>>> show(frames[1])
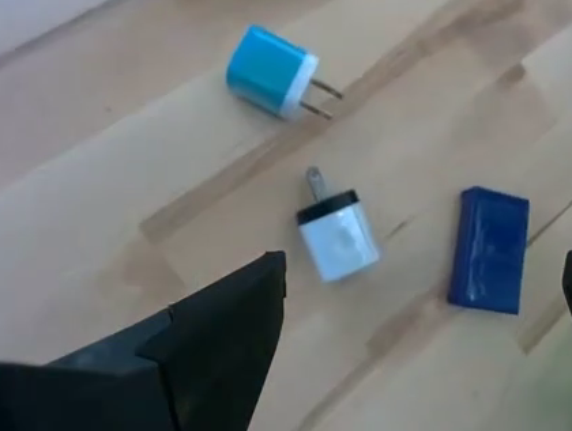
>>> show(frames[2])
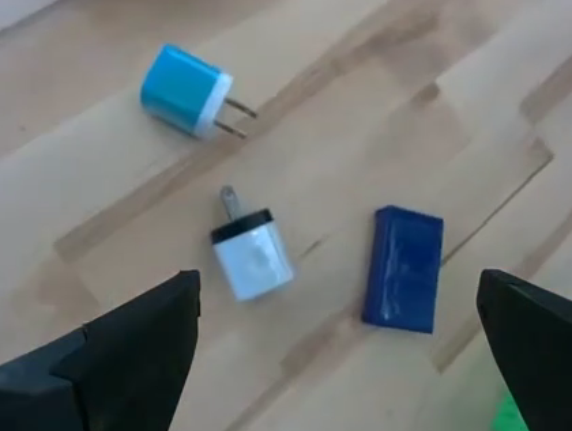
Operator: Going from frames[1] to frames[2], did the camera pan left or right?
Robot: right
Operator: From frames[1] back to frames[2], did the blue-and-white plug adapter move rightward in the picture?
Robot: no
